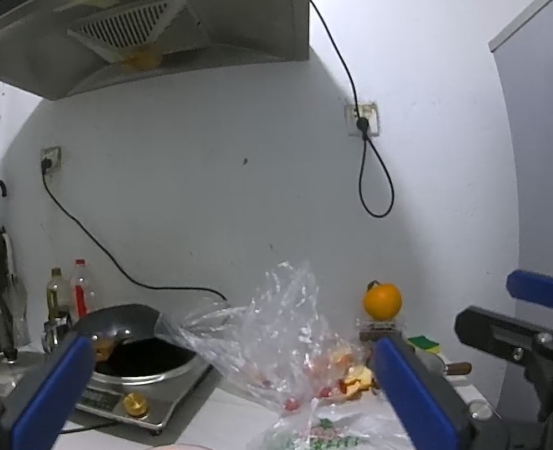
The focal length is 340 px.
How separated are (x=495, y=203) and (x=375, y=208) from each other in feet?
1.313

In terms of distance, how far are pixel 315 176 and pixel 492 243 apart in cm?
58.2

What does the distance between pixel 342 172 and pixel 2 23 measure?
92.3cm

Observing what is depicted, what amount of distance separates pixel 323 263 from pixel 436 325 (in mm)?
394

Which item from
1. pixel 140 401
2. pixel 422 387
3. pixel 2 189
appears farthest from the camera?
pixel 2 189

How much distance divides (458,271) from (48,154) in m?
1.371

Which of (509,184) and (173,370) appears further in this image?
(509,184)

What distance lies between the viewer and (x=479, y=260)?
88.7 centimetres

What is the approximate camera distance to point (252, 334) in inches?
24.05

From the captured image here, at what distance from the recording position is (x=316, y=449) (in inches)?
18.59

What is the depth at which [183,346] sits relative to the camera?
691 mm

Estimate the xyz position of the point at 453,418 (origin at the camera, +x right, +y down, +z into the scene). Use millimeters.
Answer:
(48, 49, 70)

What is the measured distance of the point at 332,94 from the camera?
91.1 cm

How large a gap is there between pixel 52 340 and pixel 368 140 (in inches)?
40.76

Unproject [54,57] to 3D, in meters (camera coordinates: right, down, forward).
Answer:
(-0.607, -0.491, 0.731)

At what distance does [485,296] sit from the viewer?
88.6cm

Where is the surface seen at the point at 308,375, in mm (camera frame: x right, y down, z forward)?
(69, 288, 616)

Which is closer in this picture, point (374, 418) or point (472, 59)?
point (374, 418)

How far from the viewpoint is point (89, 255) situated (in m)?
0.960

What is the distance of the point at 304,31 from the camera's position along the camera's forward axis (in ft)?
2.400

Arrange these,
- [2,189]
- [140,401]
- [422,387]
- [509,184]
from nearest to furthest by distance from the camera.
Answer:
1. [422,387]
2. [140,401]
3. [509,184]
4. [2,189]

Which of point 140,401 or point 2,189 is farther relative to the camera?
point 2,189

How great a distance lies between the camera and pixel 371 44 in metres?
0.899
